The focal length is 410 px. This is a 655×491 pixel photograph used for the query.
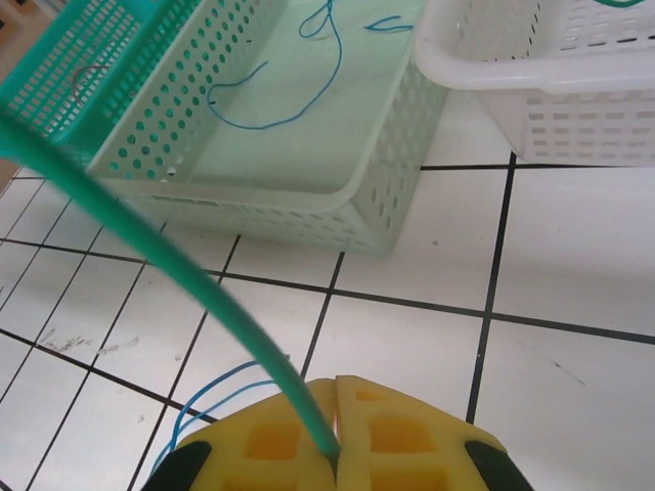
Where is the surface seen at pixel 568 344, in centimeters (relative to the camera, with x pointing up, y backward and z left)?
(-4.6, -19.6, -11.8)

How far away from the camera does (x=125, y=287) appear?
1.202 ft

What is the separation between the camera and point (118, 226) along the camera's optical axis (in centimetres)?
4.0

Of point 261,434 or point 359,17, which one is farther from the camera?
point 359,17

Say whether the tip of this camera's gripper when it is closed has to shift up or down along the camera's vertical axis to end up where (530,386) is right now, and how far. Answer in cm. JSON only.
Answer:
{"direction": "down", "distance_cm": 3.2}

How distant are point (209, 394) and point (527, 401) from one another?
7.68 inches

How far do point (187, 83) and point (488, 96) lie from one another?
0.30 meters

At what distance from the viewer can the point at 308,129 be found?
1.168ft

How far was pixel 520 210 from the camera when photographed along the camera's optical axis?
0.783ft

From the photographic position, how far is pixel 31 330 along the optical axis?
0.40 meters

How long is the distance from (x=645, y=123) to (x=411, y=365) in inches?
6.24

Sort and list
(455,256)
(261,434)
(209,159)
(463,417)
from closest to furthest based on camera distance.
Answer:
(261,434)
(463,417)
(455,256)
(209,159)

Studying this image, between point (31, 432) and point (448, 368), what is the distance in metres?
0.34

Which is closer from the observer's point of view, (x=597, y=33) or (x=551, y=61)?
(x=551, y=61)

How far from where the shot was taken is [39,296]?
424 millimetres

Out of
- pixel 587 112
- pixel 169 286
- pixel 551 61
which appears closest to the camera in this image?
pixel 551 61

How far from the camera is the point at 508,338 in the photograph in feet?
0.69

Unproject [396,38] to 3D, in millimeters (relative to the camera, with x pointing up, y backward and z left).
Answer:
(191, -363, -63)

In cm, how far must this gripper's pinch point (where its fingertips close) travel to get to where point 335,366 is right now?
15.4

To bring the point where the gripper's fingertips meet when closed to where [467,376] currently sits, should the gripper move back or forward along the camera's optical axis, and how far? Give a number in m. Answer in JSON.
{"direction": "forward", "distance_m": 0.116}

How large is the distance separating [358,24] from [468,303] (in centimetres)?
31.2

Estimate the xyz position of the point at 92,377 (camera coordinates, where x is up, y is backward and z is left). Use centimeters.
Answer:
(-10.5, -32.9, 19.3)

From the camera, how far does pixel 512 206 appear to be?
24.2 centimetres

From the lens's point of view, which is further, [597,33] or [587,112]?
[597,33]

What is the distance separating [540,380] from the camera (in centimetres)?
19.4

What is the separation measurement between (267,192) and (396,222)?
0.09 metres

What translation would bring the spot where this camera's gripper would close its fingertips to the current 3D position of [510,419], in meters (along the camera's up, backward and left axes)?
(-0.047, -0.098, -0.085)
